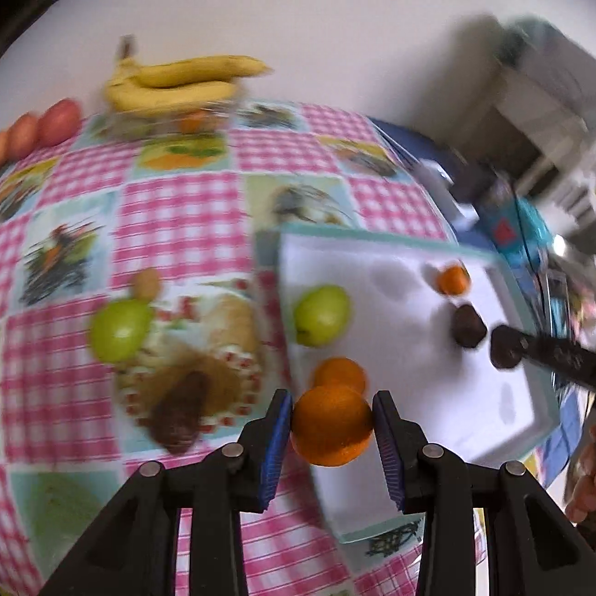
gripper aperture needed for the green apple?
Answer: The green apple measures 3.9 cm across.
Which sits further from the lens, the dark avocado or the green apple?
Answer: Ranking the green apple and the dark avocado by depth, the farther comes out as the dark avocado.
